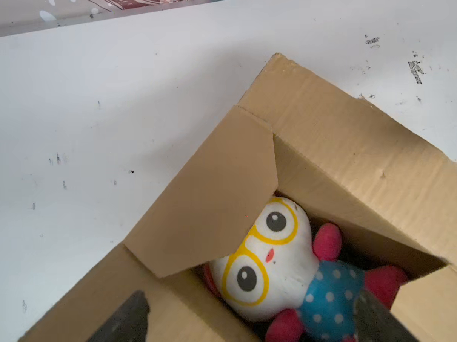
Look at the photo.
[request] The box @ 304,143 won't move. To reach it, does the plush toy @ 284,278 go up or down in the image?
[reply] up
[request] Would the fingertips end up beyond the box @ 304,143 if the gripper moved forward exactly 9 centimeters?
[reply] no
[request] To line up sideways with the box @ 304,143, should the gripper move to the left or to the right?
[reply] right
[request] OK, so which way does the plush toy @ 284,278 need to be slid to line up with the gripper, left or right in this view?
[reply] left
